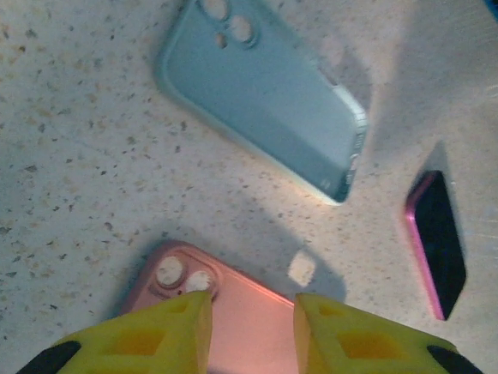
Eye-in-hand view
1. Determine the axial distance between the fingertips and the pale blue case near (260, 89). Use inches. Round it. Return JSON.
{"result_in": 5}
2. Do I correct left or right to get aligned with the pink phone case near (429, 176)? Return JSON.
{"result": "right"}
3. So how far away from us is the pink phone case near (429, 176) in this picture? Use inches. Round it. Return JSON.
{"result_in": 12}
